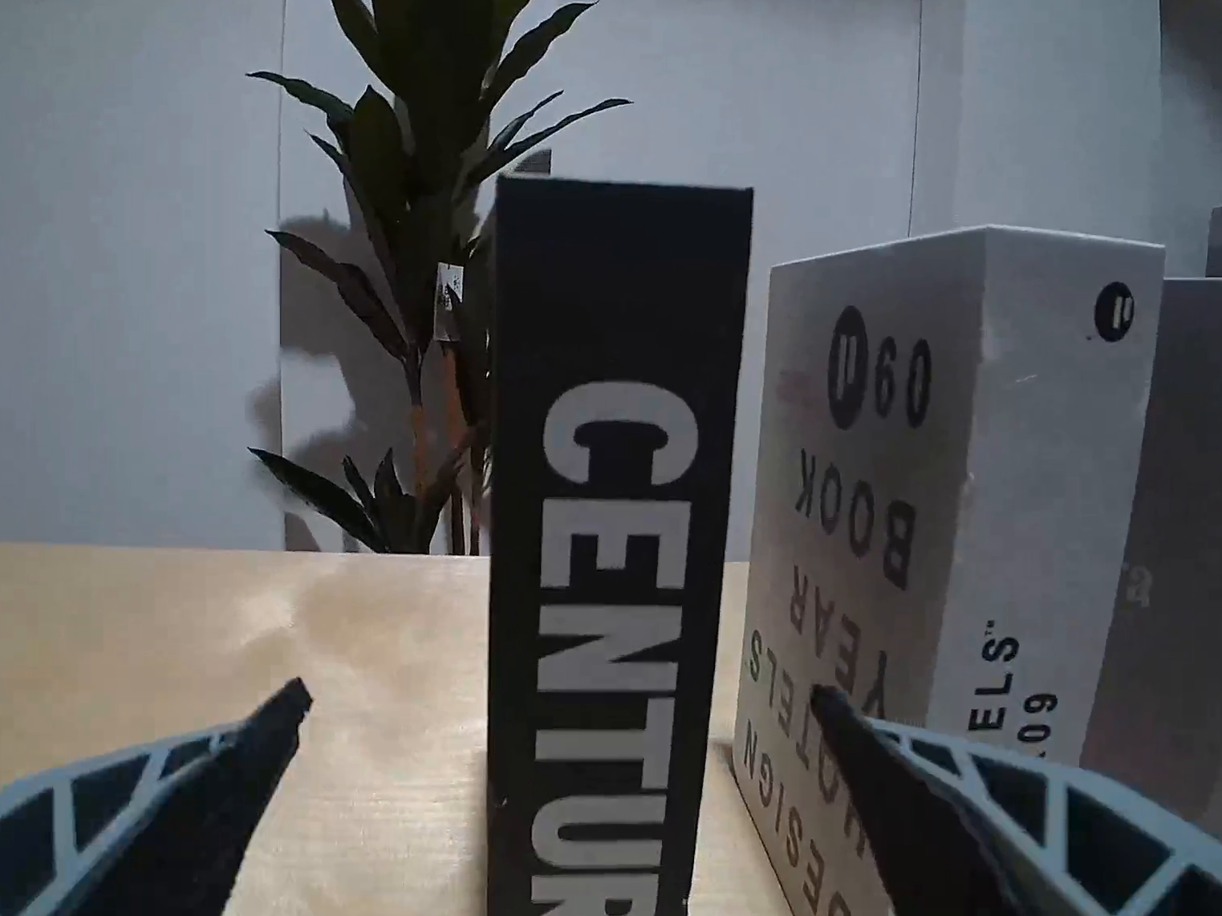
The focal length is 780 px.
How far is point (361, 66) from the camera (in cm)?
133.6
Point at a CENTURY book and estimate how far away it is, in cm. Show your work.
Position in the image: (602, 662)
Endpoints: (489, 642), (715, 655)
Size in the image = sqrt((715 - 489)^2 + (655 - 642)^2) = 226 px
Real size: about 4.6 cm
Distance from the camera = focal length * real size / size in the image = 780 * 4.6 / 226 = 15.9 cm
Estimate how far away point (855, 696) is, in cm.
21.7
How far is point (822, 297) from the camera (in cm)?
24.3
